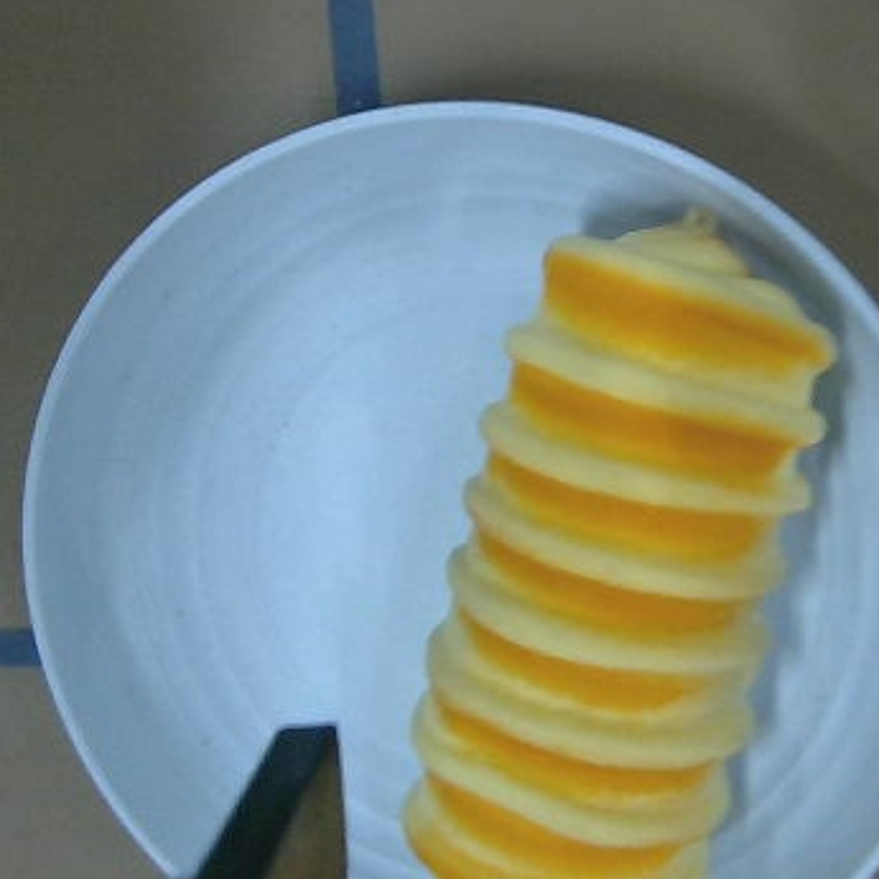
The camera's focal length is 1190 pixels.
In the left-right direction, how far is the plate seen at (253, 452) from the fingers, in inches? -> 3.7 left
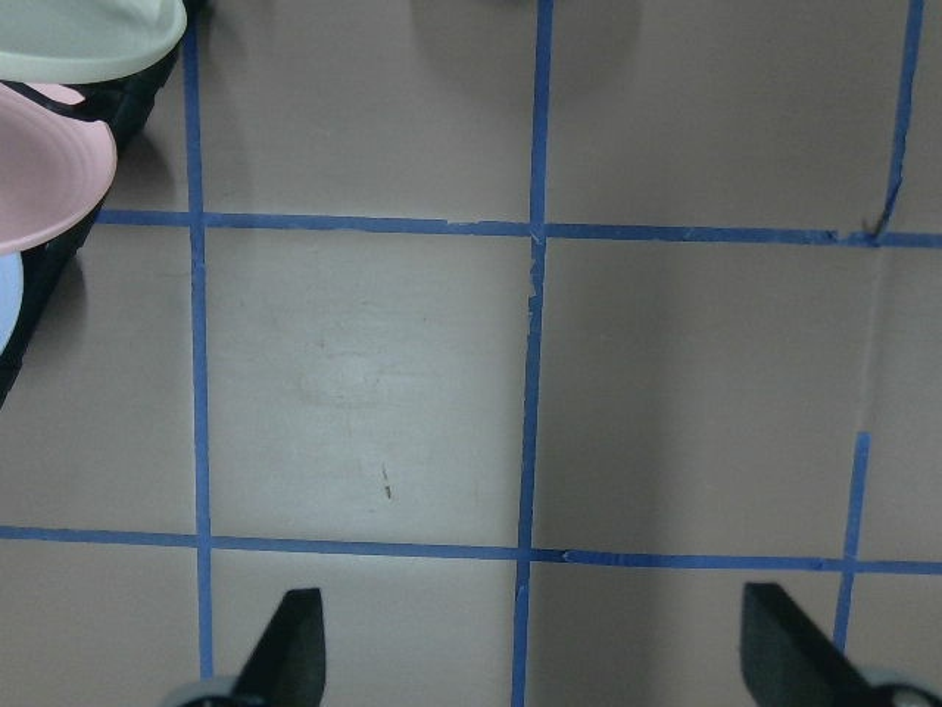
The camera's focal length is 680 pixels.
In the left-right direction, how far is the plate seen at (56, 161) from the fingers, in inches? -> 11.2 left
